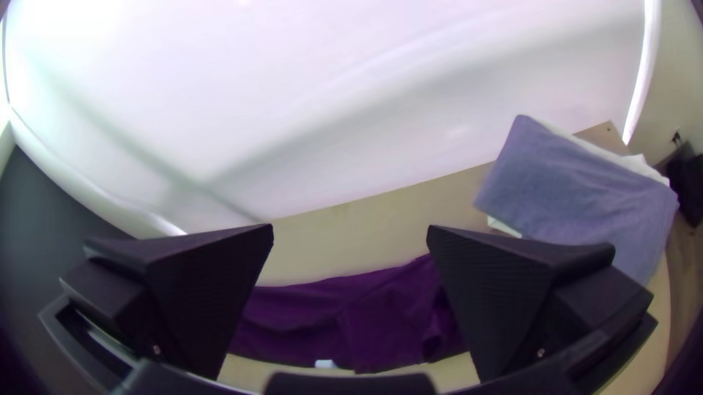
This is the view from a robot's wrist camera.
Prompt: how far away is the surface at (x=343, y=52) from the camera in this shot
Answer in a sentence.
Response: The distance from the camera to the surface at (x=343, y=52) is 13.9 inches.

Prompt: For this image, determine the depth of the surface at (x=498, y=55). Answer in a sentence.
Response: The depth of the surface at (x=498, y=55) is 13.3 inches.

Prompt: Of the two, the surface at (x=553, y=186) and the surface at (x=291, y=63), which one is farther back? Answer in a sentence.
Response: Of the surface at (x=553, y=186) and the surface at (x=291, y=63), the one farther from the camera is the surface at (x=291, y=63).

